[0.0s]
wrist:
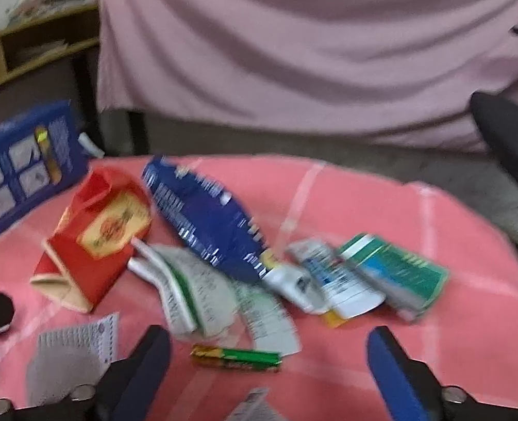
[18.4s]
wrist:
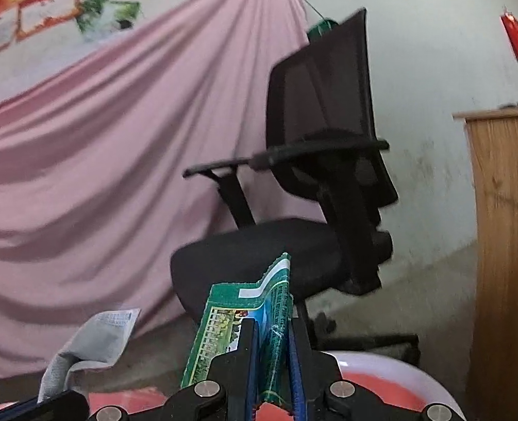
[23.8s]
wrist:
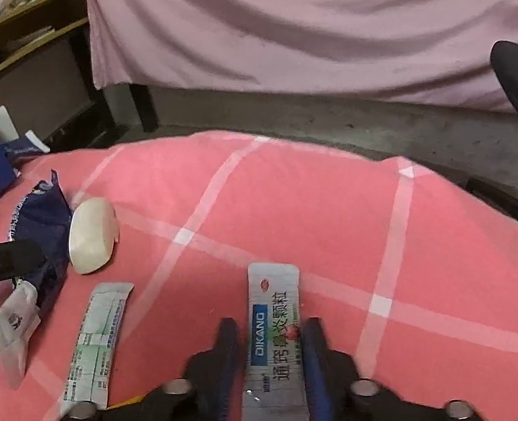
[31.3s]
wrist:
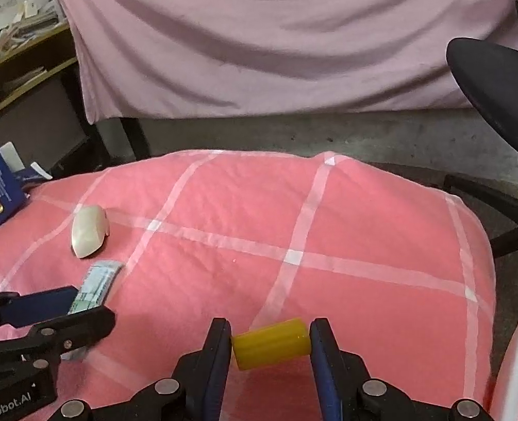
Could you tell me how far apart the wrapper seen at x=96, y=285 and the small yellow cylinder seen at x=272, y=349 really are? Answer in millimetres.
About 131 millimetres
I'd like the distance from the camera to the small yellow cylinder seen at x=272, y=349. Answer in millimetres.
About 110 millimetres
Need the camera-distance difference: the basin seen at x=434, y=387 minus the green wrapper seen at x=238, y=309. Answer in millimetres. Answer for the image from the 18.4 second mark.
About 82 millimetres
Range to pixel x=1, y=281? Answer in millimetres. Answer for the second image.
About 811 millimetres
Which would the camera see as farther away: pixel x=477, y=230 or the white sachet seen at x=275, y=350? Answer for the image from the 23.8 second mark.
Pixel x=477, y=230
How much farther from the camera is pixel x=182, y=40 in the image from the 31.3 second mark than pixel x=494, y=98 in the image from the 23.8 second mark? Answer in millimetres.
248 millimetres
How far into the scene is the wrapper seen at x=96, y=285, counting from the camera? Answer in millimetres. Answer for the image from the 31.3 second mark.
About 181 millimetres
